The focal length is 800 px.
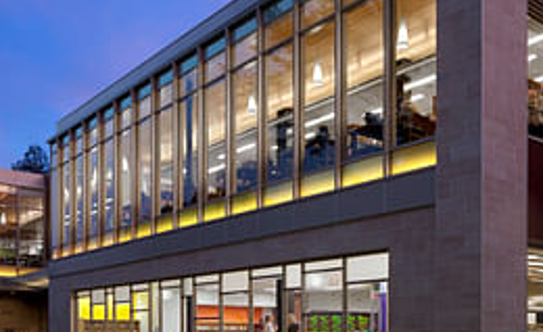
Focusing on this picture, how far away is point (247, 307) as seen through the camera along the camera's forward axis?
71.8 feet

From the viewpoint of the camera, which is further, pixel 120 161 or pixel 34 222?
pixel 34 222

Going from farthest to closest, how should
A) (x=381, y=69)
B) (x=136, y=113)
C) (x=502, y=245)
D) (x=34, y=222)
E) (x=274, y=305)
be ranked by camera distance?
1. (x=34, y=222)
2. (x=136, y=113)
3. (x=274, y=305)
4. (x=381, y=69)
5. (x=502, y=245)

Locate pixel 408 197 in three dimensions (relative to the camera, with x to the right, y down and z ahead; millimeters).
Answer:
(2735, 625, 15779)

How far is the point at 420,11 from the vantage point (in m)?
16.3

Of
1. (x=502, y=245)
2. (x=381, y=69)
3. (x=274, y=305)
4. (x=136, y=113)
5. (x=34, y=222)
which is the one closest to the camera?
(x=502, y=245)

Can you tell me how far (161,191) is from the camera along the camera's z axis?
93.2 ft

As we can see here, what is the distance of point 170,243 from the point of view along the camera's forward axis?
26.8m

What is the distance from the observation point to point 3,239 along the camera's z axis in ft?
161

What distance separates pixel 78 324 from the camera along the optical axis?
3581cm

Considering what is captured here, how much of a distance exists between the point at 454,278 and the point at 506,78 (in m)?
3.95

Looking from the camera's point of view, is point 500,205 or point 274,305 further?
point 274,305

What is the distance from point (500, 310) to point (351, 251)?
4164 millimetres

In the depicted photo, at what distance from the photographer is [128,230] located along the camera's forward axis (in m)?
30.9

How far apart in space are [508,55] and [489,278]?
4.31 metres

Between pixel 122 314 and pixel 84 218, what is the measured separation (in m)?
5.72

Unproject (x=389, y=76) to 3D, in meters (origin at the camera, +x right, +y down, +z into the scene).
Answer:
(2.52, -1.92, 16.84)

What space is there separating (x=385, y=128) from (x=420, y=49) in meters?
1.87

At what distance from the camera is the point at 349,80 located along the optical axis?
18339mm

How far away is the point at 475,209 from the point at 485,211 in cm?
19

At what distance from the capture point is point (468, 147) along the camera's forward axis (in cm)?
1432

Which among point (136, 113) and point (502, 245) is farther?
point (136, 113)

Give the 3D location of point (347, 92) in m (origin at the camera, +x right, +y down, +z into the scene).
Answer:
(1.77, -1.69, 18.36)
